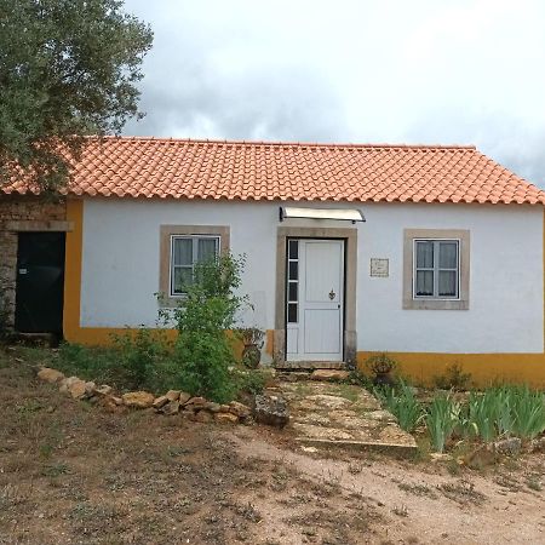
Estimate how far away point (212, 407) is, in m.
7.094
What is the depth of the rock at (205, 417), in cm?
700.8
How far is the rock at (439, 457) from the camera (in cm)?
694.3
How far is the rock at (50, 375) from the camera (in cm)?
790.4
